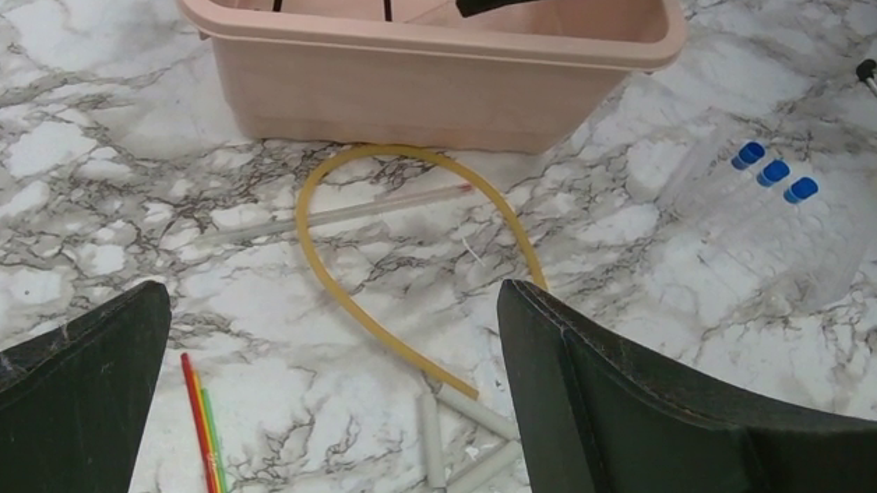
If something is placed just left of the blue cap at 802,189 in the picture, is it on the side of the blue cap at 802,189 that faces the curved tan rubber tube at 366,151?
Yes
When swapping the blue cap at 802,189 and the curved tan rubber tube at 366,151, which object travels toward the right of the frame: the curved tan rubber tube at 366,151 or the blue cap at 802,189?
The curved tan rubber tube
